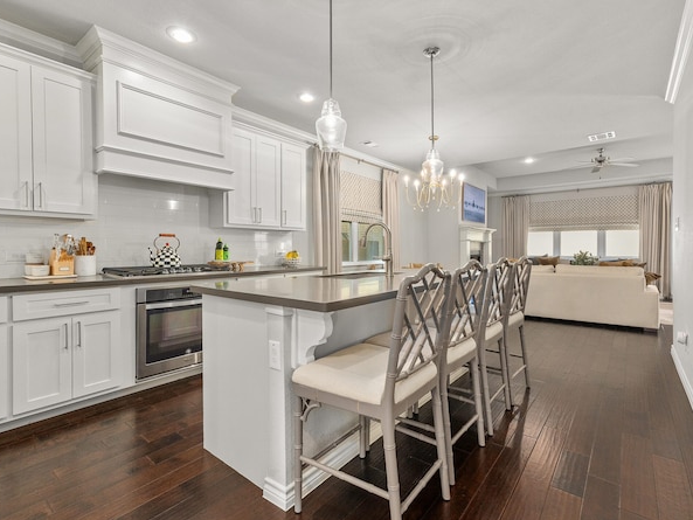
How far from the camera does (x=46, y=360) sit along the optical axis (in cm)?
247

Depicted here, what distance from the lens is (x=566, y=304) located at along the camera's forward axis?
5.36 metres

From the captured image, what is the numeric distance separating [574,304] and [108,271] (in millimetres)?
5687

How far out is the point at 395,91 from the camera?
12.3ft

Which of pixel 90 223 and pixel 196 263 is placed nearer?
pixel 90 223

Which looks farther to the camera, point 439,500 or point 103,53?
point 103,53

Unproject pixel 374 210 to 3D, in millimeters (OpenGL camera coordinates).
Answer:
(477, 826, -6318)

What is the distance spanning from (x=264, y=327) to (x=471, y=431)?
1511 mm

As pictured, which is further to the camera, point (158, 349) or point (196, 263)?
point (196, 263)

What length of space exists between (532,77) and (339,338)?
3.14 meters

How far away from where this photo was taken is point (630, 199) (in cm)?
833

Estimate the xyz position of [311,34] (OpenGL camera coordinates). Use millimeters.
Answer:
(-255, 1654, -2766)

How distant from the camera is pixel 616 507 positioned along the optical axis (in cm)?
158

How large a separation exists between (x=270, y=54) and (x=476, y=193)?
6.02 metres

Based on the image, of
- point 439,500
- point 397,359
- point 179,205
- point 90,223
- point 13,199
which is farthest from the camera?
point 179,205

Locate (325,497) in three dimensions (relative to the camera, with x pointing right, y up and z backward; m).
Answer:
(-0.09, -1.07, -1.69)

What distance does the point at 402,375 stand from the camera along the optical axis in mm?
1421

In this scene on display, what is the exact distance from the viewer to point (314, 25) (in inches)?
104

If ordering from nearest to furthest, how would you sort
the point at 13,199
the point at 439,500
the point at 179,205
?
1. the point at 439,500
2. the point at 13,199
3. the point at 179,205

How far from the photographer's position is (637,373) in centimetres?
325

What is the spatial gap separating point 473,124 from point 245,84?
281cm

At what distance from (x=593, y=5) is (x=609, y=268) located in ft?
13.0

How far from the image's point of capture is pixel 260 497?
5.56 feet
